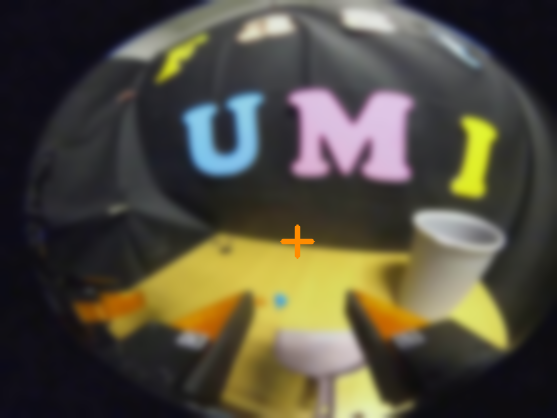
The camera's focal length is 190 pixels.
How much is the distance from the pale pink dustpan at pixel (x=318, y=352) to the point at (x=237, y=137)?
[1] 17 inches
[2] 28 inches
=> 2
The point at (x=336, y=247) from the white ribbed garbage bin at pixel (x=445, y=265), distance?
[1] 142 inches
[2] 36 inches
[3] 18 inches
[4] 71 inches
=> 3
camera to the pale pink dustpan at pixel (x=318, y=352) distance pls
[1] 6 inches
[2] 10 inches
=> 2
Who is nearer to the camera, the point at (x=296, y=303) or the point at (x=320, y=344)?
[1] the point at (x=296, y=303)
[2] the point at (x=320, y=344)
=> 2
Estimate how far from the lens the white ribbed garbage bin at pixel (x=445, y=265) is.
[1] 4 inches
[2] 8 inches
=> 2
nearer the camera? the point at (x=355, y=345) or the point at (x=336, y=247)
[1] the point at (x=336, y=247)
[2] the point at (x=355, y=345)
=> 2
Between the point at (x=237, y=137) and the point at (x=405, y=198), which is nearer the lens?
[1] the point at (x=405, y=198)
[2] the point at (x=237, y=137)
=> 1
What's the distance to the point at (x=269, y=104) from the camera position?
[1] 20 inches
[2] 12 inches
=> 1
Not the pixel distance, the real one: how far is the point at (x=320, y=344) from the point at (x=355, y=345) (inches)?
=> 3 inches
